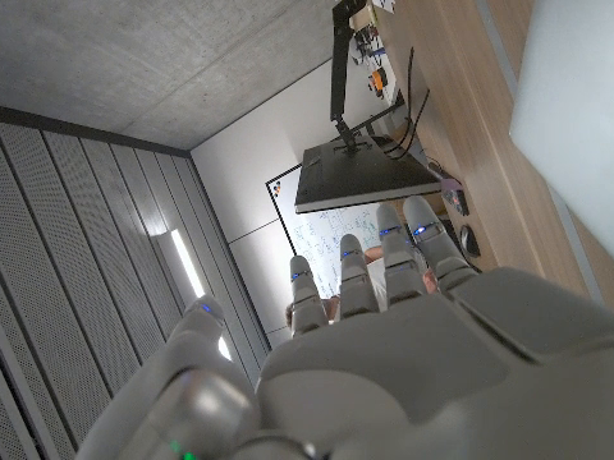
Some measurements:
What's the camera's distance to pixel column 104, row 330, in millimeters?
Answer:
1277 mm
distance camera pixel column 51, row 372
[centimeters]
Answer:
103.6 cm
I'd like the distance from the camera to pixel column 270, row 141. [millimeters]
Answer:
2367 mm
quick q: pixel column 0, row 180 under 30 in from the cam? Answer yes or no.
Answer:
no
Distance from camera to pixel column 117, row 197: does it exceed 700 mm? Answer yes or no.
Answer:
yes
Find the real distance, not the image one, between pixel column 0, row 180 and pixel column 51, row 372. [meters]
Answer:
0.761 m
